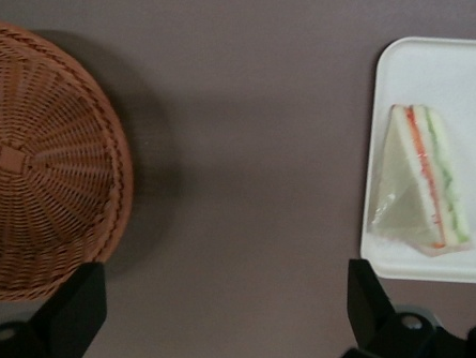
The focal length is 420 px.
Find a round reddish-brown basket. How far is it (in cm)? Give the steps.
Location: (35, 162)
Endpoints: (35, 35), (35, 298)
Span in pixels = 298 - 35 = 263 px
Physical span: about 27.4 cm
Distance from the camera = focal length * physical span / span in pixels = 420 * 27.4 / 263 = 43.8 cm
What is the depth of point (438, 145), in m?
0.441
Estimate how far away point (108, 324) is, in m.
0.502
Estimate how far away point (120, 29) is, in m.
0.440
